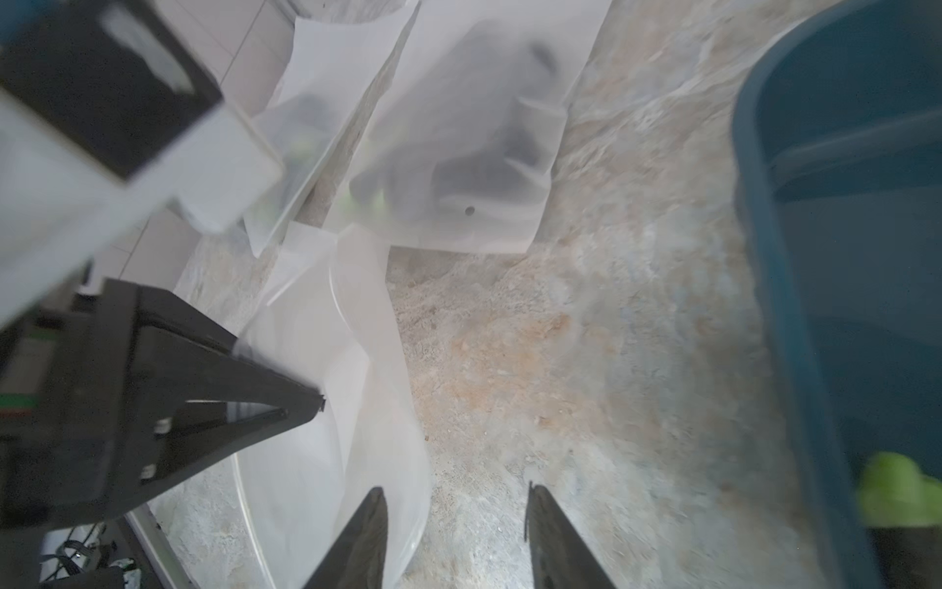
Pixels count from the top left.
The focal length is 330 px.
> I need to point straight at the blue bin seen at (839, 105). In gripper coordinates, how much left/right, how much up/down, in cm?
Move the gripper 20.5 centimeters to the right and 10.1 centimeters up.
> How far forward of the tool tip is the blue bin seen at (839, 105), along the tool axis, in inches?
Around 5.8 inches forward.
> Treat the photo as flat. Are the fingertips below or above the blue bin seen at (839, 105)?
In the photo, the fingertips are below the blue bin seen at (839, 105).
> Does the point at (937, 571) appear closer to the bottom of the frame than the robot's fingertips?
Yes.
